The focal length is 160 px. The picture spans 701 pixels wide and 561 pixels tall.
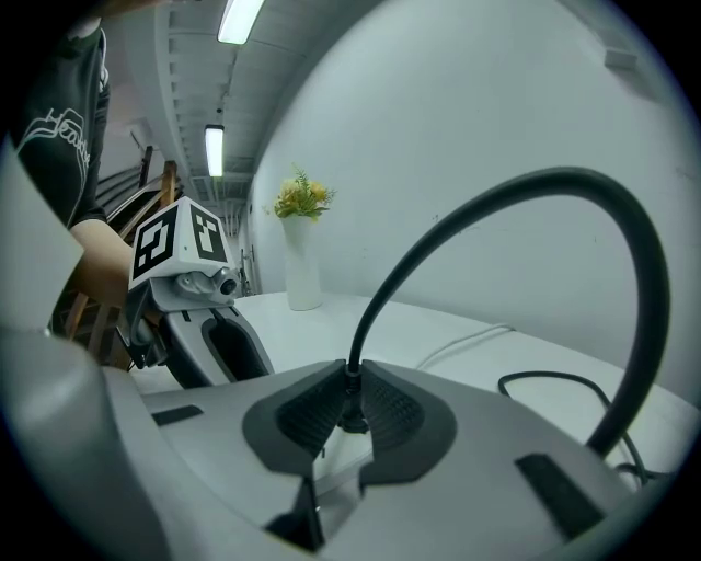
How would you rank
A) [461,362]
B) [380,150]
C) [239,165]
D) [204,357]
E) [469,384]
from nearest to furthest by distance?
1. [204,357]
2. [469,384]
3. [461,362]
4. [380,150]
5. [239,165]

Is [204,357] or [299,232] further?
[299,232]

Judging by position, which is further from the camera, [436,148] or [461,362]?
[436,148]

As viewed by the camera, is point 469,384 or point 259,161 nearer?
point 469,384

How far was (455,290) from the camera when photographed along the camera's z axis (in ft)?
1.112

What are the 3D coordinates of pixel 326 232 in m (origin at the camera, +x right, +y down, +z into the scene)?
(-0.111, -0.217, 0.734)

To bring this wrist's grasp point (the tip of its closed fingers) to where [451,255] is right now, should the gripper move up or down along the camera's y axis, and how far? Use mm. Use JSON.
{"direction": "up", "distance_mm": 108}

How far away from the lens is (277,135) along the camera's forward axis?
1.247m

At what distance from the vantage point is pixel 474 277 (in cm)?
30.1

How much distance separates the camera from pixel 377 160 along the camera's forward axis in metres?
0.453

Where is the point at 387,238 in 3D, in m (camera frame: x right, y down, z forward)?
(0.107, -0.125, 0.477)

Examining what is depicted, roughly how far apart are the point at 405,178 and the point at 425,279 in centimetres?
27.7

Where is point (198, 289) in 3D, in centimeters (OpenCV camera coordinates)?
(-13.3, 0.8, 11.4)

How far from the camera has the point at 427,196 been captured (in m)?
0.358

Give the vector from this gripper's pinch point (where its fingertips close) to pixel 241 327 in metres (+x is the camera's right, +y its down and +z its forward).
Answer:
(-0.111, -0.003, 0.049)

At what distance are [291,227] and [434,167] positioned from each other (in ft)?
1.244

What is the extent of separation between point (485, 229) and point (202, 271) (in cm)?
44.2

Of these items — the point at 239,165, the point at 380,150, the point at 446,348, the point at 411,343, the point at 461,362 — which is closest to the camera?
the point at 461,362

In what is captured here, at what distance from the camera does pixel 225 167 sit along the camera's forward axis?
2204 mm

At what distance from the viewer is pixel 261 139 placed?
1.879 m

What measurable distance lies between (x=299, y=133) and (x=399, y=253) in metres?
1.106

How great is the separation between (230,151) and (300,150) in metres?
2.350

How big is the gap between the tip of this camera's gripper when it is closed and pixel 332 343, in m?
0.174

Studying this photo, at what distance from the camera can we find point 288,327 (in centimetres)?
33.8

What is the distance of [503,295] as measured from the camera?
0.258m

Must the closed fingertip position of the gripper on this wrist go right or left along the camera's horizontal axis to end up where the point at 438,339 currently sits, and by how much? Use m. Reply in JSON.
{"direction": "right", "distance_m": 0.153}

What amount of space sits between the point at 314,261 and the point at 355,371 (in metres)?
0.377
